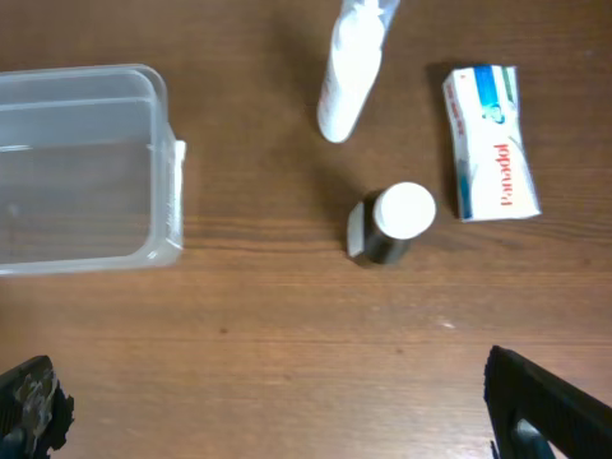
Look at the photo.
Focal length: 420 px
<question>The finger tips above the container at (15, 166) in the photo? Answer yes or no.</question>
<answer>no</answer>
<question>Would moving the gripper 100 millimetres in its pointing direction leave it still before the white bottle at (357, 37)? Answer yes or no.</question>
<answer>yes</answer>
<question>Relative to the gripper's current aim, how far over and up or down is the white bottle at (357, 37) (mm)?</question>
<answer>right by 60 millimetres, then up by 73 millimetres</answer>
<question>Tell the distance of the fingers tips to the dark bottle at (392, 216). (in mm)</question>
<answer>about 164 millimetres</answer>
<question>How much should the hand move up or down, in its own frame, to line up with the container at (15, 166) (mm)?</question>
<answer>down by 31 millimetres</answer>
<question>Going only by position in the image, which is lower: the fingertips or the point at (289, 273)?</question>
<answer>the fingertips</answer>
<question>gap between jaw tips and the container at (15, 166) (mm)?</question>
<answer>about 359 millimetres</answer>
